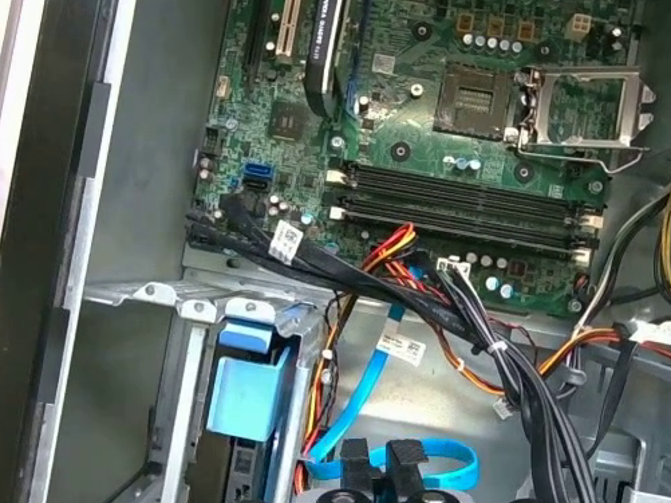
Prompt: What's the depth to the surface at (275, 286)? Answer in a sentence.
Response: The picture puts the surface at (275, 286) at a depth of 13.4 inches.

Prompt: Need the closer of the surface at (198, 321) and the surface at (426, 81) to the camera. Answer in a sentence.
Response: Comparing the surface at (198, 321) and the surface at (426, 81), the smaller distance from the camera belongs to the surface at (198, 321).

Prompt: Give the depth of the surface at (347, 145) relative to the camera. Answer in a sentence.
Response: From the lens, the surface at (347, 145) is about 12.9 inches away.

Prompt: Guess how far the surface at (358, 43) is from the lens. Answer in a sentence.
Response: The camera sees the surface at (358, 43) at a depth of 12.3 inches.

